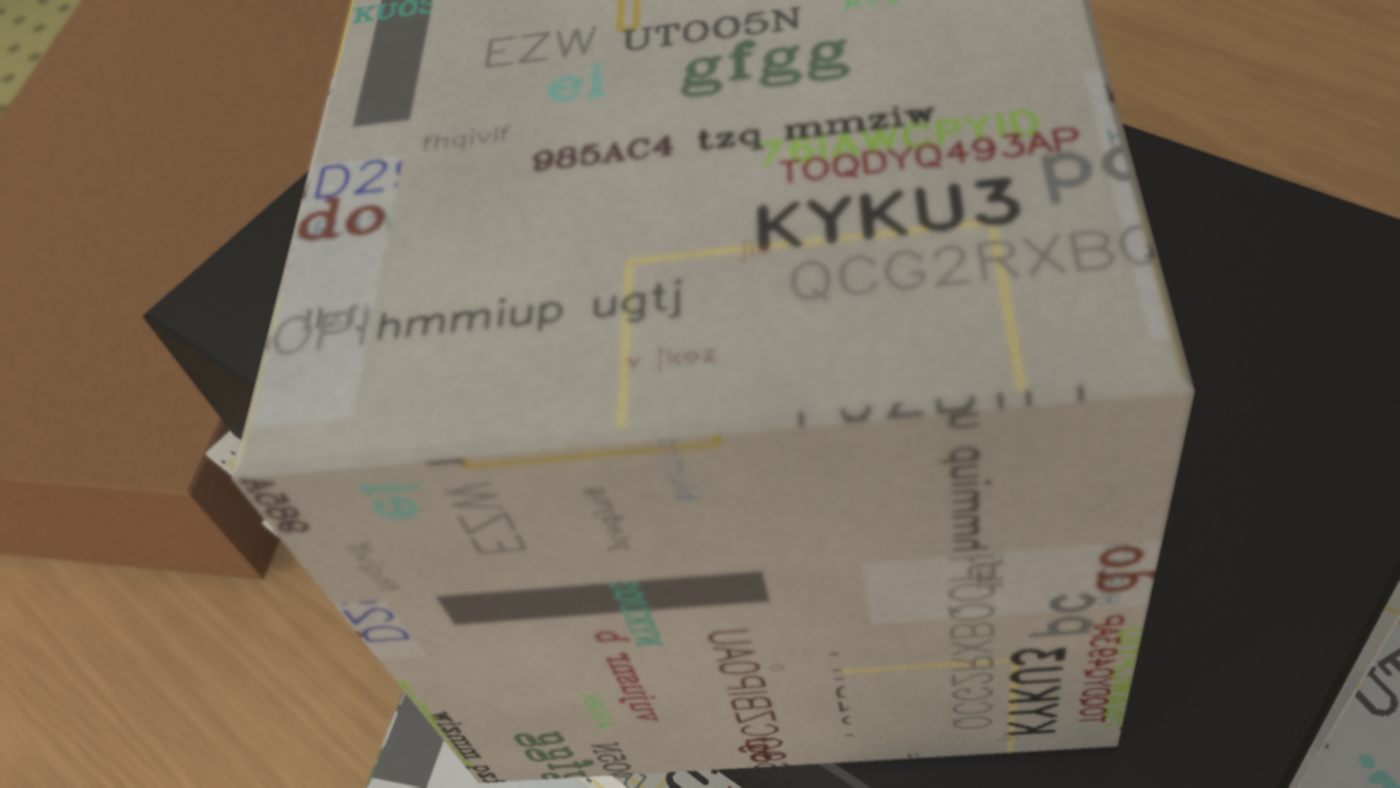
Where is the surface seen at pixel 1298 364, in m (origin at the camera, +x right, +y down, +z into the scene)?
(0.078, -0.004, 0.176)

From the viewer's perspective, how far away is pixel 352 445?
0.105 m

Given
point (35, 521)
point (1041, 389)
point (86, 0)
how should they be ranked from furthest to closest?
1. point (86, 0)
2. point (35, 521)
3. point (1041, 389)

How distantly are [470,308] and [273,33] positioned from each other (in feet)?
1.039

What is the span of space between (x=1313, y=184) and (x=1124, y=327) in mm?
286

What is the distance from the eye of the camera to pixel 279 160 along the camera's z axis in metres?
0.359

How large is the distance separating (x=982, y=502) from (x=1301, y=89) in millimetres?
313

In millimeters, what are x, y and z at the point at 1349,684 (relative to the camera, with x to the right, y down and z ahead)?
(90, 40, 186)

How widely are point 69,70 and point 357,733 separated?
22.6 centimetres

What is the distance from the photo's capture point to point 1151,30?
0.395 metres

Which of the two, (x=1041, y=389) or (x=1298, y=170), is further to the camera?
(x=1298, y=170)

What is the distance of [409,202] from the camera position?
121 millimetres

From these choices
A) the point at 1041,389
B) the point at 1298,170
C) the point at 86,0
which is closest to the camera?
the point at 1041,389

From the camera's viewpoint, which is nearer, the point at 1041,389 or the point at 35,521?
the point at 1041,389

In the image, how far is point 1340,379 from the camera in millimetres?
173

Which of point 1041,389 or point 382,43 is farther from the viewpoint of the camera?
point 382,43

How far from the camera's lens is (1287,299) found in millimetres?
182

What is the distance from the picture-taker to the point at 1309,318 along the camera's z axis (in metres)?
0.180

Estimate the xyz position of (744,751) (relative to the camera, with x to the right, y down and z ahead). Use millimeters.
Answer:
(5, 40, 151)

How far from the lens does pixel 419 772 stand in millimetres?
240

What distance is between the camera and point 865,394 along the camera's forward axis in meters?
0.100

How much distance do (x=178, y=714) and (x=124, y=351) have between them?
0.088m

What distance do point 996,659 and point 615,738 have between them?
0.043 meters
